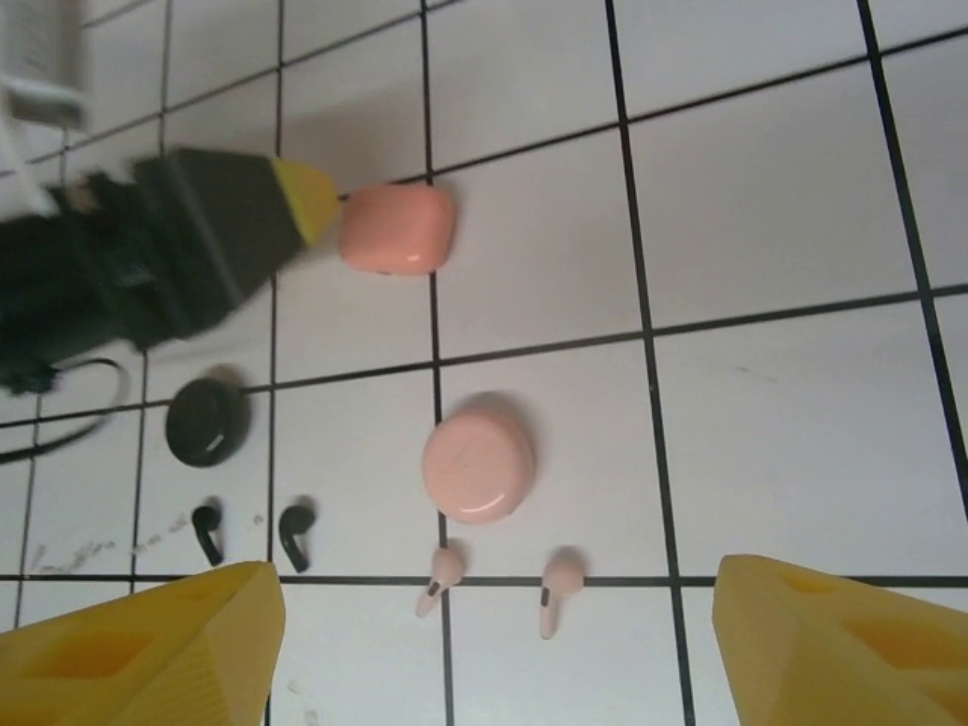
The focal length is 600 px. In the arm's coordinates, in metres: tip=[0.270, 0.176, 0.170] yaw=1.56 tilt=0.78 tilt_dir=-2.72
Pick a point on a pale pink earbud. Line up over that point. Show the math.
Pale pink earbud: pixel (445, 566)
Going straight down, the gripper lands at: (650, 536)
Gap right in the image ≈ -0.089 m
Gap up in the image ≈ -0.012 m
Image right, in the arm's axes = (cos(yaw), sin(yaw)) = (cos(1.56), sin(1.56)) = (0.011, 1.000)
Image up, in the arm's axes = (-sin(yaw), cos(yaw)) = (-1.000, 0.011)
Move = gap right * image right + gap up * image up = -0.089 * (0.011, 1.000) + (-0.012) * (-1.000, 0.011) = (0.011, -0.089) m
Goal = tip + move = (0.270, 0.176) + (0.011, -0.089) = (0.281, 0.087) m
Distance to move = sqrt(0.011^2 + (-0.089)^2) = 0.090 m
Already lined up (within 0.02 m)? 0.090 >= 0.02, so no
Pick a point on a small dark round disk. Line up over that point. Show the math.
Small dark round disk: pixel (206, 424)
Going straight down, the gripper lands at: (650, 536)
Gap right in the image ≈ -0.223 m
Gap up in the image ≈ 0.058 m
Image right, in the arm's axes = (cos(yaw), sin(yaw)) = (cos(1.56), sin(1.56)) = (0.011, 1.000)
Image up, in the arm's axes = (-sin(yaw), cos(yaw)) = (-1.000, 0.011)
Move = gap right * image right + gap up * image up = -0.223 * (0.011, 1.000) + 0.058 * (-1.000, 0.011) = (-0.060, -0.222) m
Goal = tip + move = (0.270, 0.176) + (-0.060, -0.222) = (0.210, -0.046) m
Distance to move = sqrt((-0.060)^2 + (-0.222)^2) = 0.230 m
Already lined up (within 0.02 m)? 0.230 >= 0.02, so no
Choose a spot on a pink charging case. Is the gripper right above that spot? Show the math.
Pink charging case: pixel (478, 462)
Going straight down, the gripper lands at: (650, 536)
Gap right in the image ≈ -0.065 m
Gap up in the image ≈ 0.031 m
Image right, in the arm's axes = (cos(yaw), sin(yaw)) = (cos(1.56), sin(1.56)) = (0.011, 1.000)
Image up, in the arm's axes = (-sin(yaw), cos(yaw)) = (-1.000, 0.011)
Move = gap right * image right + gap up * image up = -0.065 * (0.011, 1.000) + 0.031 * (-1.000, 0.011) = (-0.032, -0.065) m
Goal = tip + move = (0.270, 0.176) + (-0.032, -0.065) = (0.238, 0.111) m
Distance to move = sqrt((-0.032)^2 + (-0.065)^2) = 0.072 m
Lined up (within 0.02 m)? 0.072 >= 0.02, so no
